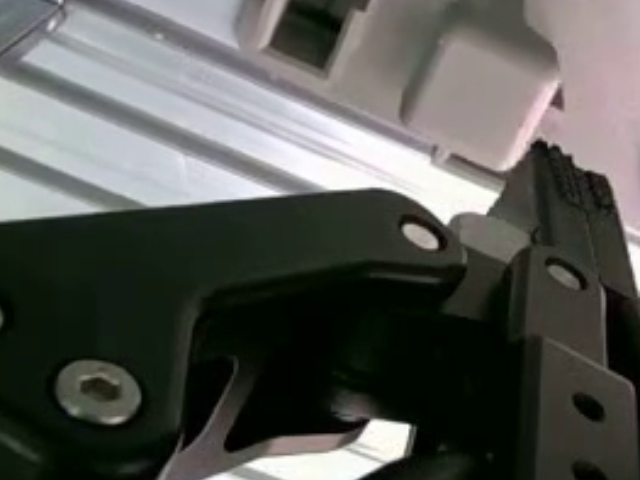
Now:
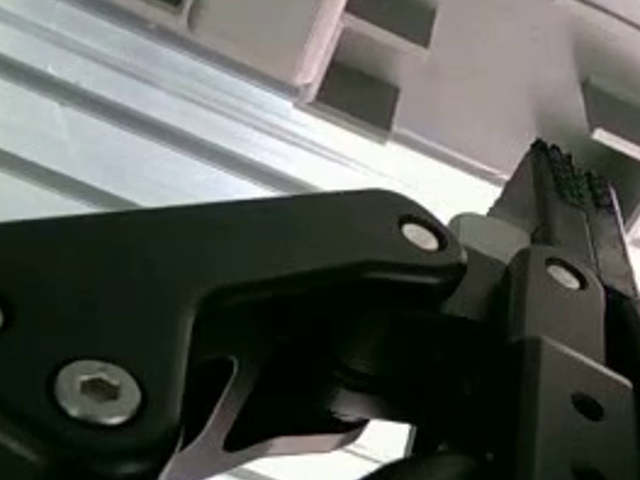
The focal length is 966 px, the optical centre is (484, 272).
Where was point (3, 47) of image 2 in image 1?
[131, 99]
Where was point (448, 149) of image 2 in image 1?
hidden
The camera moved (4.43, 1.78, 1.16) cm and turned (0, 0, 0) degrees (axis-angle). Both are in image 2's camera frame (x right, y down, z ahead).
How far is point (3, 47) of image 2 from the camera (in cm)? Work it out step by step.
Match in image 1: (131, 99)
Lens distortion: small
With the camera's turn undone = (131, 99) rotated by (0, 0, 0) degrees = (131, 99)
Parallax in x = 131 - 3 = 128 px
Pixels from centre = 131 - 484 = -353 px
Depth = (focal length * move right - pixels from centre * move ahead) / parallax = (966 * 4.43 - (-353) * 1.16) / 128 = (4279.38 - (-409.48)) / 128 = 4688.86 / 128 = 36.6 cm
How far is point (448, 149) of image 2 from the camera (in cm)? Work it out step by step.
Match in image 1: hidden, so can't triangulate
Depth by eye ≈ 37.2 cm
